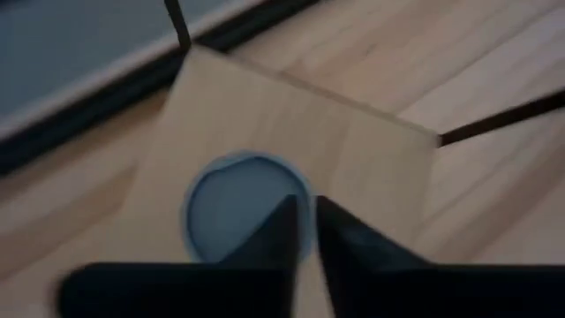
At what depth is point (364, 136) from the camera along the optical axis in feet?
0.687

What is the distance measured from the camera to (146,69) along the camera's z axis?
0.227 m

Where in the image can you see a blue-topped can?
[240, 208]

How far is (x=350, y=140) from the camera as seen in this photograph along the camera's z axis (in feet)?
0.681

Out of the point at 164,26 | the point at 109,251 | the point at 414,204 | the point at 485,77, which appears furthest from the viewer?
the point at 485,77

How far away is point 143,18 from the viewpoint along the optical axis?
0.246 m

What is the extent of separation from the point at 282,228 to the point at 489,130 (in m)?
0.161

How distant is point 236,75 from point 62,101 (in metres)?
0.138

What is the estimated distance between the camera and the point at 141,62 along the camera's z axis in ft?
0.745

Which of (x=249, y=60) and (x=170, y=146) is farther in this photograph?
(x=249, y=60)

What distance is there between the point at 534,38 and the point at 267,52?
0.283 metres

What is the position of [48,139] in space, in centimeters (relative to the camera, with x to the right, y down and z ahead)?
(-18.1, -1.7, 21.6)

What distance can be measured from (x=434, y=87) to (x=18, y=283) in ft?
1.256

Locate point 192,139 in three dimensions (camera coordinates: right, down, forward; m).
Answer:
(-0.062, -0.015, 0.195)

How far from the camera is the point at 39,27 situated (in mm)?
236

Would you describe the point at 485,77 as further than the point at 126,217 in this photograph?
Yes

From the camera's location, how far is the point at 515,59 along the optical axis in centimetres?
29.2

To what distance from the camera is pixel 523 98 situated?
285mm
